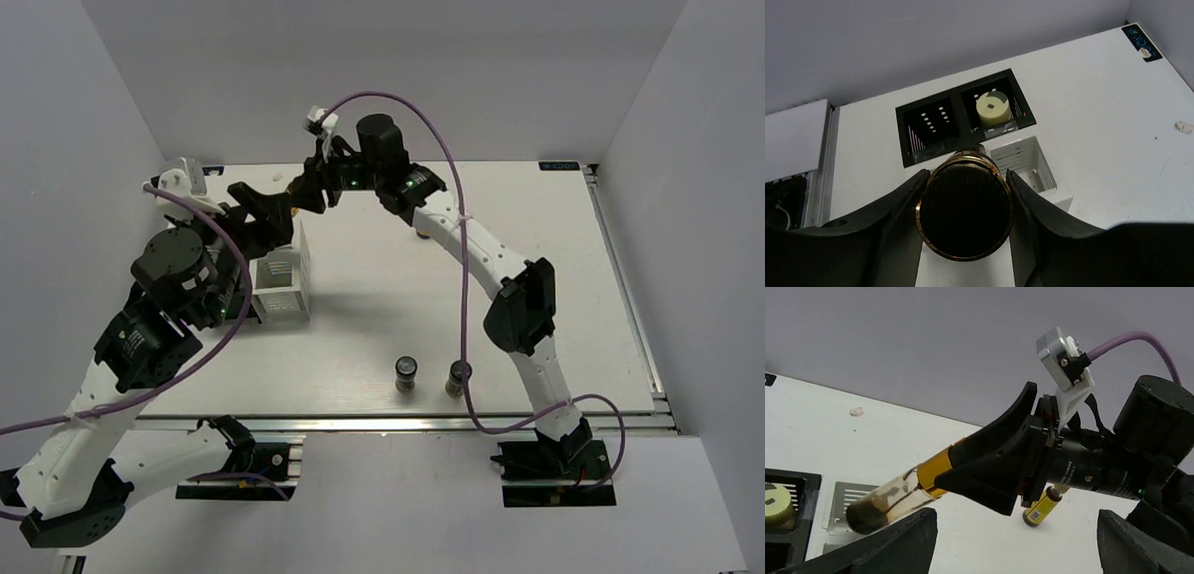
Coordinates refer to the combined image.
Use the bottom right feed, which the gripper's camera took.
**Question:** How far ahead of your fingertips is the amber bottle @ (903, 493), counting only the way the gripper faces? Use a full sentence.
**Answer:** Along the gripper's pointing direction, the amber bottle @ (903, 493) lies ahead of the fingertips by 0.128 m.

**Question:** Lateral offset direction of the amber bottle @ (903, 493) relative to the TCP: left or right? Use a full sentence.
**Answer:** Horizontally, the amber bottle @ (903, 493) is offset from the gripper to the left.

